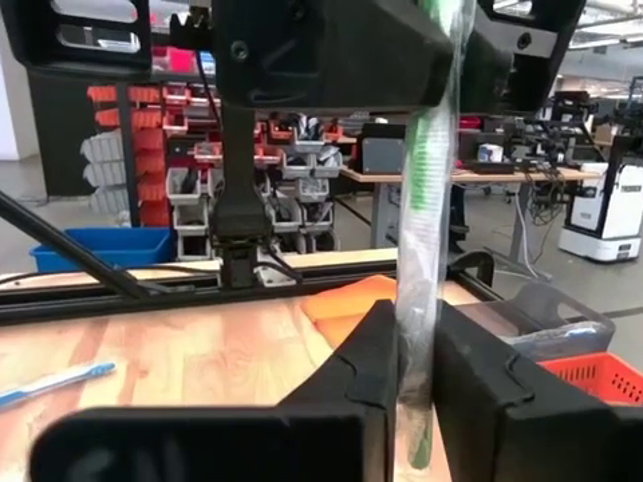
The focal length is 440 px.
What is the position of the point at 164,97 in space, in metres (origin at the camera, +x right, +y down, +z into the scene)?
(-0.742, -0.685, 2.146)

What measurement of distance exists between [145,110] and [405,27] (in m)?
2.591

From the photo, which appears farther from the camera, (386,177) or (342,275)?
(386,177)

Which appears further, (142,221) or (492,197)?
(492,197)

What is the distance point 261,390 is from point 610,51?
611.5 cm

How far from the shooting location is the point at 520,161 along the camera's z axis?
2.785 meters

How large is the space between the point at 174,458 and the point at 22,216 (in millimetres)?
629

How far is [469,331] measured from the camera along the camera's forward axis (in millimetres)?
82

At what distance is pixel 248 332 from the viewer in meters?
0.581

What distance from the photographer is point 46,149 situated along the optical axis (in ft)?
13.800

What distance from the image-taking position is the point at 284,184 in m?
2.328

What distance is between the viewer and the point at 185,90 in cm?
214.6

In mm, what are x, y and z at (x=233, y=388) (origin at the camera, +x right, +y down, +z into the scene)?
(-92, 158, 471)

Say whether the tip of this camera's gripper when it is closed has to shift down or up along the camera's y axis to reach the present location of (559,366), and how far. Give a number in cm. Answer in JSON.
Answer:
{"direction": "down", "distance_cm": 10.6}

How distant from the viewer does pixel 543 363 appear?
40.7cm

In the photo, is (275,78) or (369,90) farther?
(275,78)

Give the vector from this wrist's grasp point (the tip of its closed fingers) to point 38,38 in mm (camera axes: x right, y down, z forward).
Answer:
(-101, -76, 23)

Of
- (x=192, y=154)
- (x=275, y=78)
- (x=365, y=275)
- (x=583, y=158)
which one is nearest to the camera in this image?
(x=275, y=78)

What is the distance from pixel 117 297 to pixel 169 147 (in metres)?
1.783

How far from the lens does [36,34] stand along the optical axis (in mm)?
129

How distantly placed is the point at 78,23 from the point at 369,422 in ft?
0.471

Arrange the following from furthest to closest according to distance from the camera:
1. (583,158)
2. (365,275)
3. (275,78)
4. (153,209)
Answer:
(583,158), (153,209), (365,275), (275,78)

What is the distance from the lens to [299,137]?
2.238 metres

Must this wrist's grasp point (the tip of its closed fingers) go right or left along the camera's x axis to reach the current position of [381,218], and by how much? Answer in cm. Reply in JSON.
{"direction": "right", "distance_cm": 36.5}

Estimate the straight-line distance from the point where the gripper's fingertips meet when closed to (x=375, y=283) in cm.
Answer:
59.9

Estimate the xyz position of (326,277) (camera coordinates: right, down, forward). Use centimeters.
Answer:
(1.0, 6.1, 72.0)

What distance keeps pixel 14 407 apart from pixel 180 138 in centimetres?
196.6
